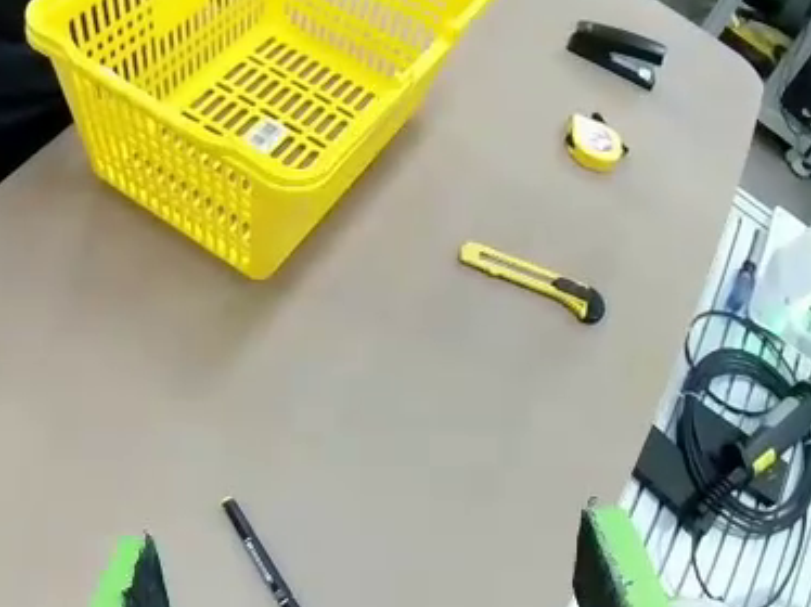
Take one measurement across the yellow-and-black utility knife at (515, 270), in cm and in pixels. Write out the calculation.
Real size ≈ 14.5 cm
Opposite edges: (463, 245), (604, 313)
Size in the image = √((604 - 463)² + (313 - 245)²) = 157 px
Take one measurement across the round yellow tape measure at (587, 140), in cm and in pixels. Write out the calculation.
Real size ≈ 6.5 cm
Opposite edges: (568, 126), (617, 162)
Size in the image = √((617 - 568)² + (162 - 126)²) = 61 px
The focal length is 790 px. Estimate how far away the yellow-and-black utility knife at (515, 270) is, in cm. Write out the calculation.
Distance = focal length · real size / size in the image = 790 · 14.5 / 157 = 73.0 cm
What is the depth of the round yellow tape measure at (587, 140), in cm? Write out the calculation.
Distance = focal length · real size / size in the image = 790 · 6.5 / 61 = 84.2 cm
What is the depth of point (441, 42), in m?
0.571
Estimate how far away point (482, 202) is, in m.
0.746
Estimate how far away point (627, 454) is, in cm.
63.6
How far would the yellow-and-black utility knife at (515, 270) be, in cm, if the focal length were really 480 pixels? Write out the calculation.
Distance = focal length · real size / size in the image = 480 · 14.5 / 157 = 44.3 cm
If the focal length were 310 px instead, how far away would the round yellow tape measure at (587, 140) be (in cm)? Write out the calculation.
Distance = focal length · real size / size in the image = 310 · 6.5 / 61 = 33.0 cm
